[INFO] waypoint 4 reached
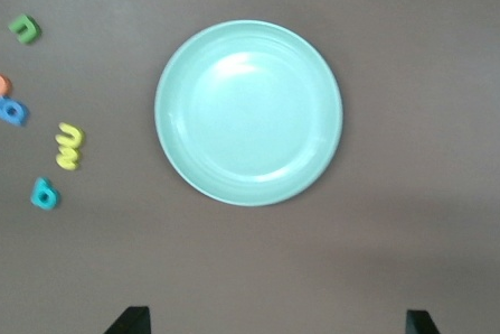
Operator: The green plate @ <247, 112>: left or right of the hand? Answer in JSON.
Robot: {"value": "left"}
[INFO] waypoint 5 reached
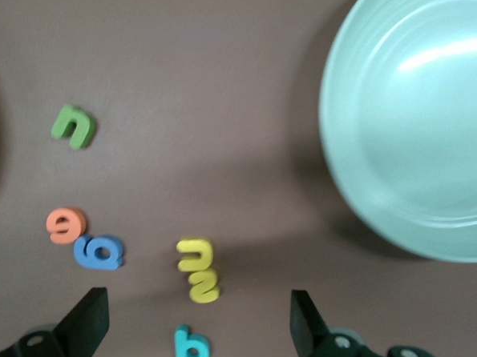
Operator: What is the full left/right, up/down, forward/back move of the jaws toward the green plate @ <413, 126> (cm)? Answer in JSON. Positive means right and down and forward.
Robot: {"right_cm": 13.9, "down_cm": -9.3, "forward_cm": 5.2}
